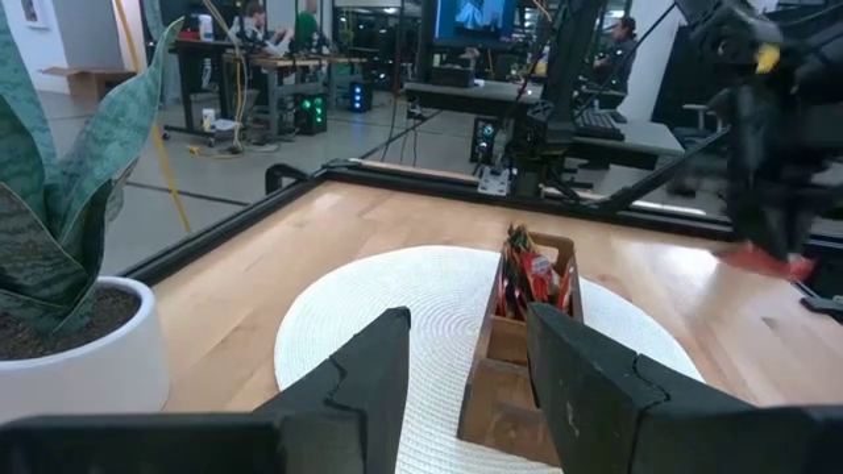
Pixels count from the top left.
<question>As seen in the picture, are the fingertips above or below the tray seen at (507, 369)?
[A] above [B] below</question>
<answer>A</answer>
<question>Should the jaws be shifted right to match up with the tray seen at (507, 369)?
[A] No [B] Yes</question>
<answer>B</answer>
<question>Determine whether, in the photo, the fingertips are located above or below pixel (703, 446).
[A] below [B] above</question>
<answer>B</answer>
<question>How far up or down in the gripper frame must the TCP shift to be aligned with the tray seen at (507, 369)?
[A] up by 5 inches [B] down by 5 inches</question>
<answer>B</answer>
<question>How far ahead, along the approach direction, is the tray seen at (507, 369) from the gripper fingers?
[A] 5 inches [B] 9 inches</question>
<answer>A</answer>
